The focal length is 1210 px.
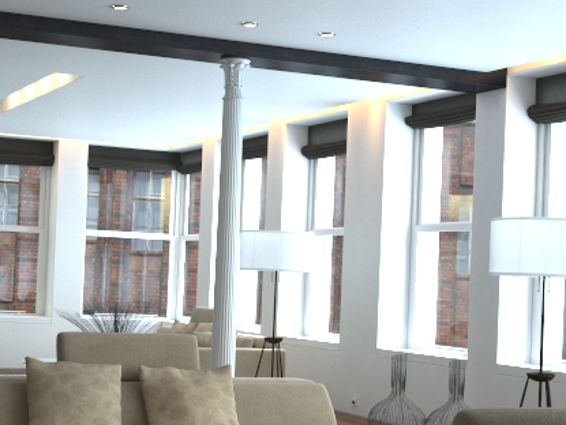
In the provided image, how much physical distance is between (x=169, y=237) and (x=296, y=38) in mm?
8244

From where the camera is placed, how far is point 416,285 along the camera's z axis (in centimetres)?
1149

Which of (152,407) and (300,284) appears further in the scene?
(300,284)

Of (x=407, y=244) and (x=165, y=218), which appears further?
(x=165, y=218)

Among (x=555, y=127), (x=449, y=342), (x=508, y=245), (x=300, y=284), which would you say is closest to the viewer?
(x=508, y=245)

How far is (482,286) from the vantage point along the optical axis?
1006 centimetres

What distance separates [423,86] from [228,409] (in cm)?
447

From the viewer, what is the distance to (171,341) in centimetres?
650

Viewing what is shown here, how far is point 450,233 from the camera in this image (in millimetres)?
11069

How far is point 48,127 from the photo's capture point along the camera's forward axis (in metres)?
14.3

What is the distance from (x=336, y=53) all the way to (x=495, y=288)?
7.63 ft

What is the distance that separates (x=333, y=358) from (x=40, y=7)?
5.48 meters

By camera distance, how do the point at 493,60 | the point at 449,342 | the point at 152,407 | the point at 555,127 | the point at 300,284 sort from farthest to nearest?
the point at 300,284, the point at 449,342, the point at 555,127, the point at 493,60, the point at 152,407

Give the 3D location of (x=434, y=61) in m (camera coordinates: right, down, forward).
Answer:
(1.15, -1.15, 9.48)

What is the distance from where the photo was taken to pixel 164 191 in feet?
54.7

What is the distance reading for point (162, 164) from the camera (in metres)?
16.5

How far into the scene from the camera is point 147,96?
11.6m

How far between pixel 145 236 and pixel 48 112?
3.83m

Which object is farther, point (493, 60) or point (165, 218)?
point (165, 218)

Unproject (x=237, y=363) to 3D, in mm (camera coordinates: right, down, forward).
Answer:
(-440, 1467, 11737)

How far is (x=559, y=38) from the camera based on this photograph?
851cm

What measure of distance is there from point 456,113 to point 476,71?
3.68 feet

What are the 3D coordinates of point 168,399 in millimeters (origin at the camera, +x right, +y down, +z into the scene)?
(-591, 968, 6190)
